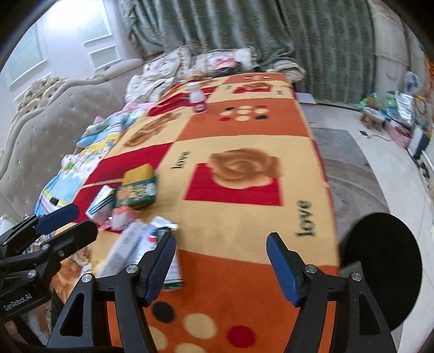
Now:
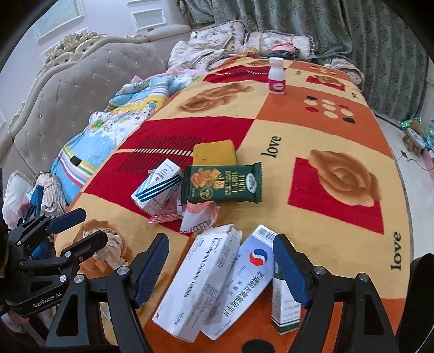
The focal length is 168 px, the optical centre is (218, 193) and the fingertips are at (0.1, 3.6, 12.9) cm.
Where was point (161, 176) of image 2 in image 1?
[101, 196]
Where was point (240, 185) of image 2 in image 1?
[144, 192]
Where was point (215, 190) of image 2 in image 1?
[129, 199]
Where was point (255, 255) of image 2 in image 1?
[151, 235]
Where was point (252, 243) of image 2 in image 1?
[150, 228]
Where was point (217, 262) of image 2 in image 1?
[124, 241]
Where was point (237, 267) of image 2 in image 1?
[140, 244]
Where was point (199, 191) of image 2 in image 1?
[121, 201]
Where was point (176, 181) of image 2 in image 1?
[111, 198]
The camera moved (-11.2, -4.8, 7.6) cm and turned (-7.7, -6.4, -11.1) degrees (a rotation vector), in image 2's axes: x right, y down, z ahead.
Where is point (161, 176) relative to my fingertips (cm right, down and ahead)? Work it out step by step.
Same point in image 1: (101, 196)
Lens distortion: too large to triangulate
Estimated depth ≈ 20.2 cm
Right of the camera ≈ -7.2 cm
Down from the camera ≈ -2.1 cm
Offset = (right, down, depth) - fingertips = (-7.2, -2.1, 20.2) - (0.1, 3.6, 12.9) = (-7.3, -5.7, 7.3) cm
Between the fingers? no
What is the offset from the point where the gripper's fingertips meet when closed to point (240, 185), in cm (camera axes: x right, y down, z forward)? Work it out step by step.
Same point in image 1: (144, 192)
Lens distortion: too large to triangulate
Estimated depth ≈ 18.8 cm
Right of the camera = (x - centre x) · depth / focal length = (240 - 218) · 18.8 / 168 = 2.5 cm
Down from the camera = (y - centre y) · depth / focal length = (185 - 193) · 18.8 / 168 = -0.9 cm
Offset = (right, down, depth) - fingertips = (2.5, -0.9, 18.8) - (0.1, 3.6, 12.9) = (2.4, -4.5, 5.9) cm
Between the fingers? no
